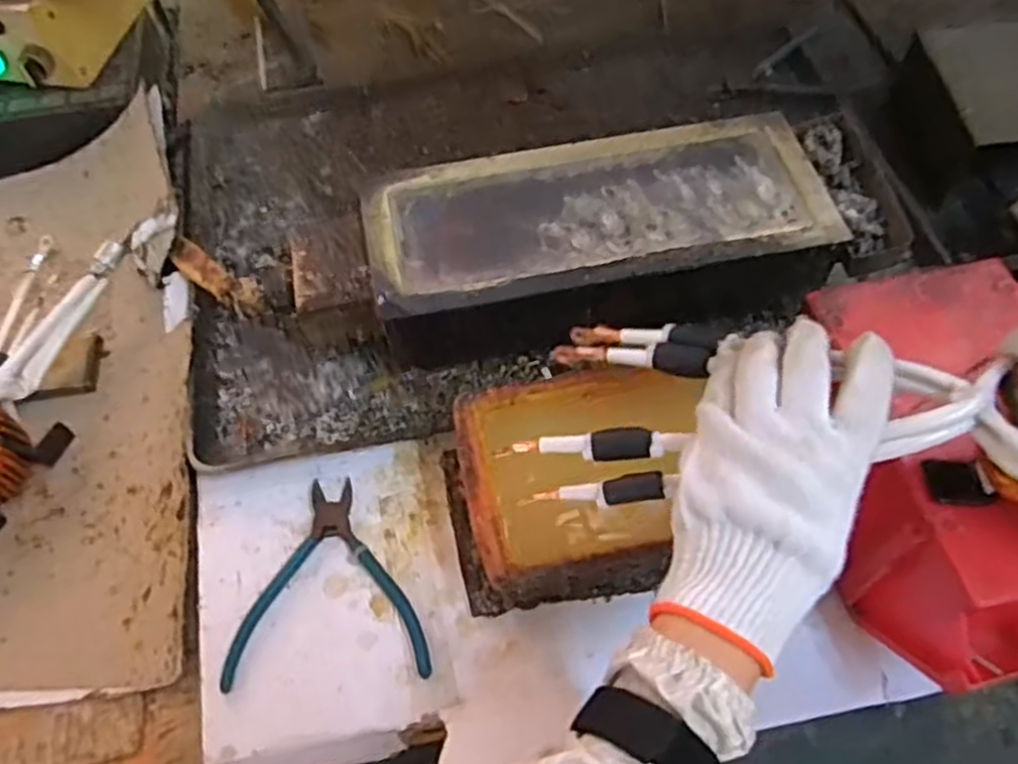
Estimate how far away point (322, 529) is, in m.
0.51
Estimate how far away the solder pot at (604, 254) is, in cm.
60.0
